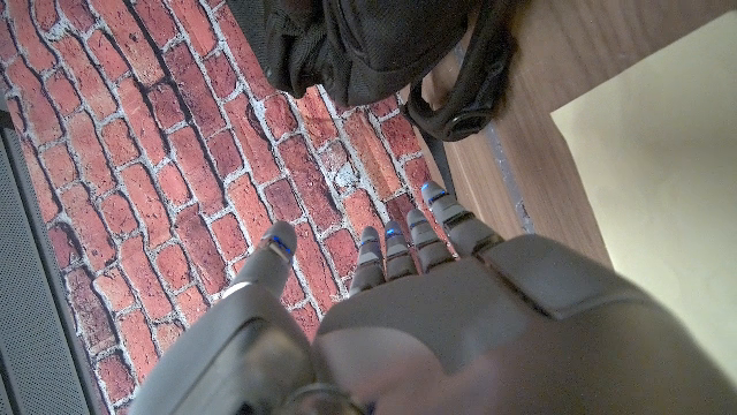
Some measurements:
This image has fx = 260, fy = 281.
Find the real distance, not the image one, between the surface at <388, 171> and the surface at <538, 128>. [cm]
35.2cm
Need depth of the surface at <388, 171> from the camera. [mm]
522mm
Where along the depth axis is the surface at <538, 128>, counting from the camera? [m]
0.178m
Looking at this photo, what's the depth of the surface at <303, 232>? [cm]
53.7cm
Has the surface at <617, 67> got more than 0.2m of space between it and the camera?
No
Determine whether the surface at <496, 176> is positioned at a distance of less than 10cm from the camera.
No
